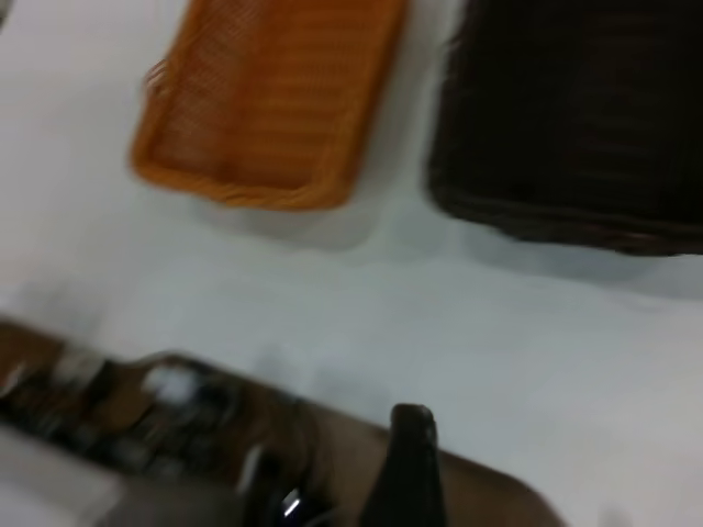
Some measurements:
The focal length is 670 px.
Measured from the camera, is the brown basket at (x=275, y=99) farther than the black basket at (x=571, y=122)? yes
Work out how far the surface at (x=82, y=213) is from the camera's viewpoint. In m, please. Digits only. 0.68
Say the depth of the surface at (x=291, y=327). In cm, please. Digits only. 54
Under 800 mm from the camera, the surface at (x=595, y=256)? yes
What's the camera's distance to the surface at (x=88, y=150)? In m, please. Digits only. 0.71
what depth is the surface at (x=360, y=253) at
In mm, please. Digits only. 538
